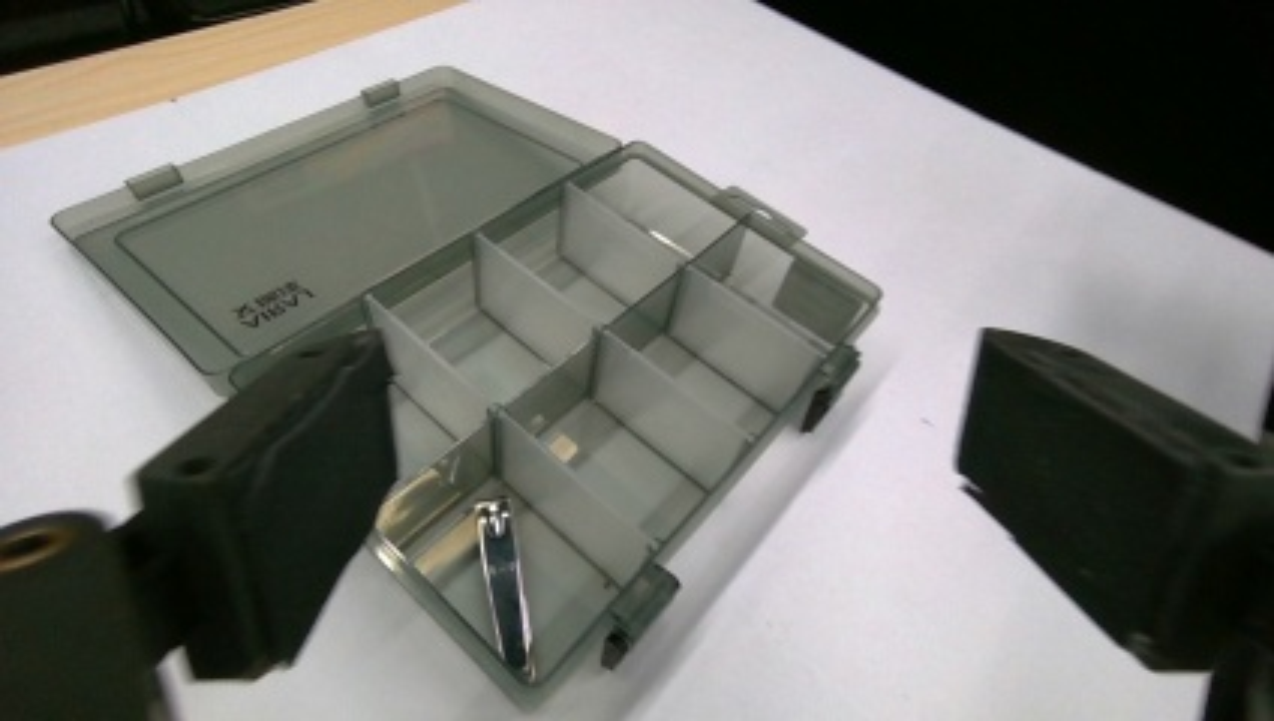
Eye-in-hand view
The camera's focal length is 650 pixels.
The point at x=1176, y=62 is 2.9 cm above the table.
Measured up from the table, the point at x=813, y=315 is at 1.6 cm.
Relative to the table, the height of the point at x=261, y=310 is 1.5 cm.
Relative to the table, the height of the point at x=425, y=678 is 0.0 cm.
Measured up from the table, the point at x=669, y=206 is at 2.1 cm.
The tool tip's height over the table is 12.3 cm.
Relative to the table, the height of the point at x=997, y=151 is 0.0 cm.
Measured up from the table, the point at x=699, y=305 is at 2.7 cm.
